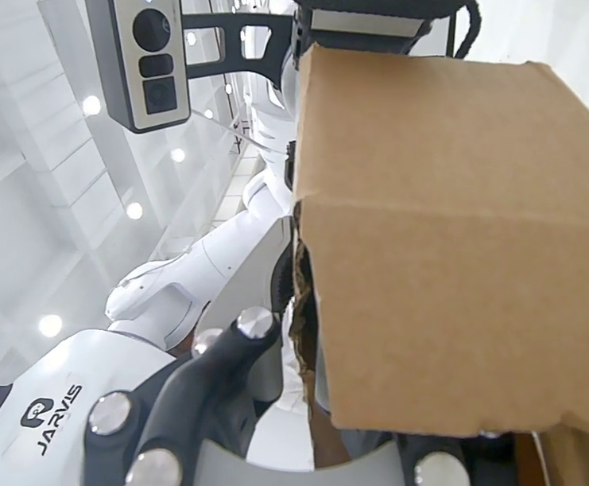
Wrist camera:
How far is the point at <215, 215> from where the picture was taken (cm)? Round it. The camera is 637 cm from the point at <215, 215>.
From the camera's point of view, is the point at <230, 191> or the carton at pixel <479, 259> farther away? That's the point at <230, 191>.
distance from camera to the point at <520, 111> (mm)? Roughly 87 mm from the viewpoint.
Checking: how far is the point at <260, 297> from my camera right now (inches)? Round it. 4 in or so.
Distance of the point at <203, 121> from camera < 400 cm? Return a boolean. False
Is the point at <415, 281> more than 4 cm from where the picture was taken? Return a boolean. True
